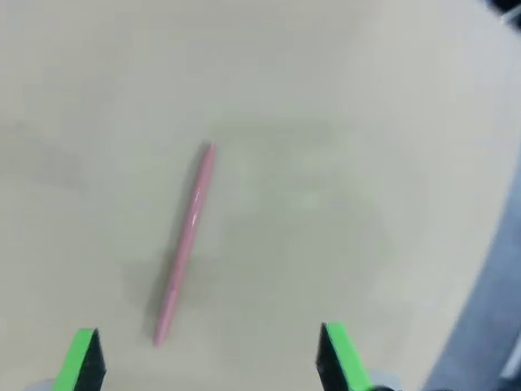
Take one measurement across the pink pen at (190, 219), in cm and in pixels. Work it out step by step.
True span ≈ 14.0 cm
Opposite edges: (159, 343), (211, 143)
Apparent span = √((211 − 159)² + (343 − 143)²) = 207 px
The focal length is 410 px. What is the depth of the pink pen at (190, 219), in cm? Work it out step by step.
Distance from the camera = focal length × true span ÷ apparent span = 410 × 14.0 ÷ 207 = 27.7 cm
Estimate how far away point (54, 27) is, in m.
0.238
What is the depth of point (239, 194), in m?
0.270
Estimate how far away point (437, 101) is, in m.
0.273
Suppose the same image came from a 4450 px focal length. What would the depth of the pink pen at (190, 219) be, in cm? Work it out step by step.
Distance from the camera = focal length × true span ÷ apparent span = 4450 × 14.0 ÷ 207 = 301.0 cm
